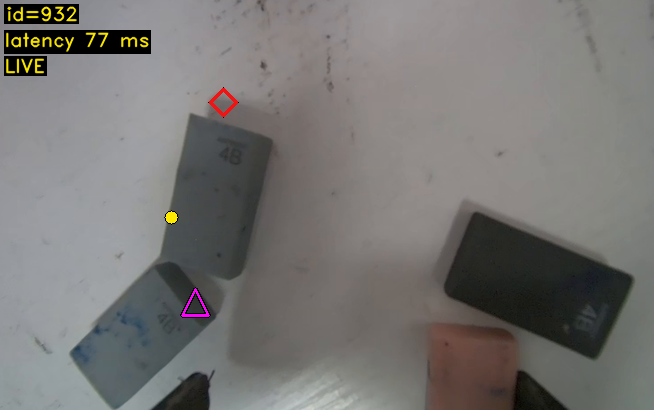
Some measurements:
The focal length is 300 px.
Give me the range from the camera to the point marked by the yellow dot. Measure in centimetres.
10.0 cm
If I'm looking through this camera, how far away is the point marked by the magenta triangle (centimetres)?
10.5 cm
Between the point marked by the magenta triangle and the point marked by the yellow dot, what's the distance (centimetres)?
2.8 cm
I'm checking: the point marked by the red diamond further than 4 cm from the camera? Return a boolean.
true
